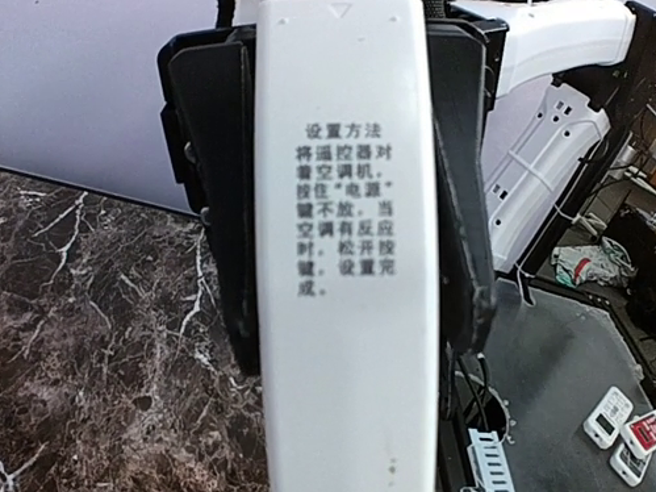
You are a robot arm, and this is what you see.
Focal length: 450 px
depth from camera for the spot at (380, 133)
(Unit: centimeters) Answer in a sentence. From where the picture was taken, the spot at (380, 133) is about 6.9 cm away.
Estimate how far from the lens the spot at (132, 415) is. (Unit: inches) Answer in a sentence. The camera sees the spot at (132, 415) at a depth of 13.2 in.
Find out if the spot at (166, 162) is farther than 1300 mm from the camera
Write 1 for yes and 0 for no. 0
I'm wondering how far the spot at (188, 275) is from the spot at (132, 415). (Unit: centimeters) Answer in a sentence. The spot at (132, 415) and the spot at (188, 275) sit about 19.1 cm from each other.
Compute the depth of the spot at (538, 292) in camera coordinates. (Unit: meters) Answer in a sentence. From the viewpoint of this photo, the spot at (538, 292) is 0.744 m away.
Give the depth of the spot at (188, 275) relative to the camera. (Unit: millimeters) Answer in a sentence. The depth of the spot at (188, 275) is 494 mm.
